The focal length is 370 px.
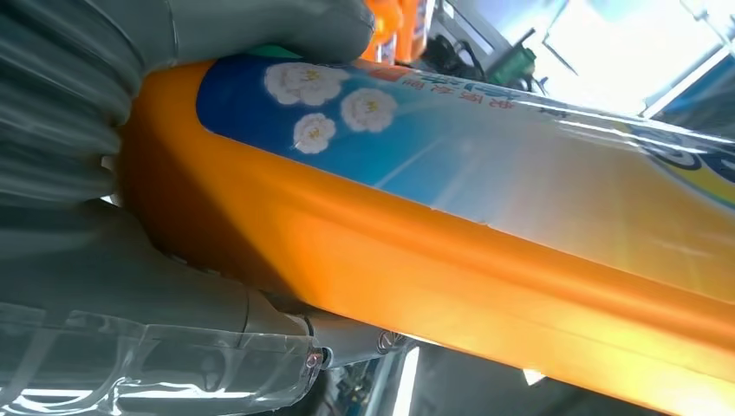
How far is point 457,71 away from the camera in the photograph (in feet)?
5.419
